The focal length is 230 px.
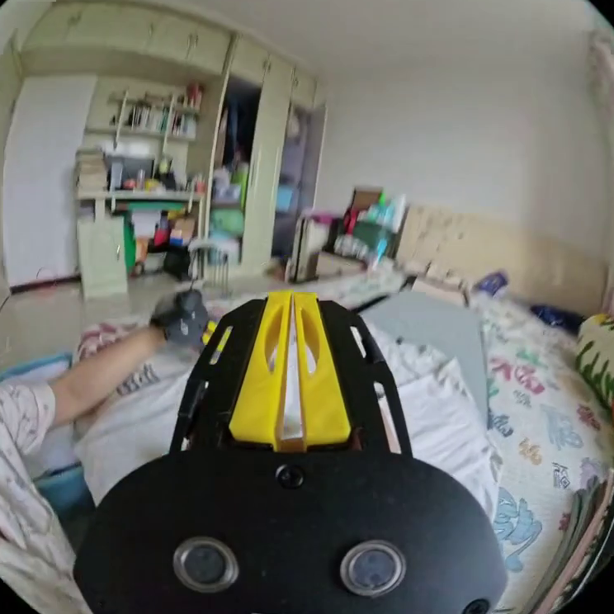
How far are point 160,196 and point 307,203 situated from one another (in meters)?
2.402

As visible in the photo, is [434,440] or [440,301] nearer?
[434,440]

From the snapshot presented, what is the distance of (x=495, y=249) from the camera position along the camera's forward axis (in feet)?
7.239

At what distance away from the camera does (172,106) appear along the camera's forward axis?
225.4cm

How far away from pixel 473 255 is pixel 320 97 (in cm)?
375.8

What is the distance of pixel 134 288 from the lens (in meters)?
2.591

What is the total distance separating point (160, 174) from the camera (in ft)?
8.235

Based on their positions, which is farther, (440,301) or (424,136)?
(424,136)

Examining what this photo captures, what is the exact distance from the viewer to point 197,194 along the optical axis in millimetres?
2687

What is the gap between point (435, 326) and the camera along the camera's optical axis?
1053 mm

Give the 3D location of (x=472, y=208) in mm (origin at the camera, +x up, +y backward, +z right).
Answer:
(1194, -2316, 2063)

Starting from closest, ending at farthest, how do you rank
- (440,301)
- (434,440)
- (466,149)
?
(434,440) < (440,301) < (466,149)

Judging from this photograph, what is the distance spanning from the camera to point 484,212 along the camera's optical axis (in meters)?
2.227

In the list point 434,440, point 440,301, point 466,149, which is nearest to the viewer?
point 434,440

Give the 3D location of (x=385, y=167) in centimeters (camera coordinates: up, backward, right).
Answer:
(201.2, -292.1, 116.7)

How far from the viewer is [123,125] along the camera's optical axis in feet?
6.331

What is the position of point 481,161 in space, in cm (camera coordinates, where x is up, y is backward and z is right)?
(177.6, -208.2, 220.4)

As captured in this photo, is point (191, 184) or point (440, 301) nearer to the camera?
point (440, 301)

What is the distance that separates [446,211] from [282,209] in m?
2.647

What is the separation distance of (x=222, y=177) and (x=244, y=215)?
679 millimetres

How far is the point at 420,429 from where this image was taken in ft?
1.402

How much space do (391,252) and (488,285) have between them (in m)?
1.323

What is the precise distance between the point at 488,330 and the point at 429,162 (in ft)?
8.382
